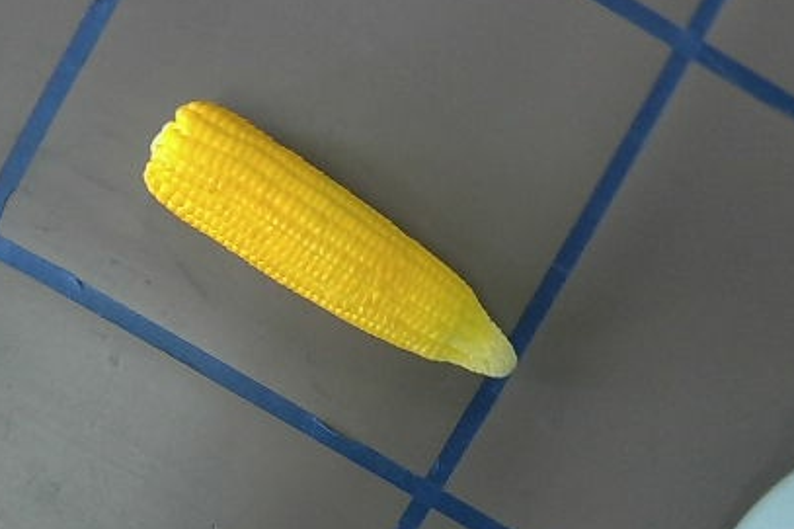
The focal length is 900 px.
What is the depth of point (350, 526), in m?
0.424
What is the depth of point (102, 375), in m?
0.419
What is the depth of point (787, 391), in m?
0.421
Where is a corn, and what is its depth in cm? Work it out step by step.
Pixel: (217, 170)
Endpoints: (160, 134), (513, 369)
Span in pixels = √((513 - 160)² + (369 - 134)²) = 424 px
Real span ≈ 18.1 cm
Depth = focal length · real span / span in pixels = 900 · 18.1 / 424 = 38.4 cm
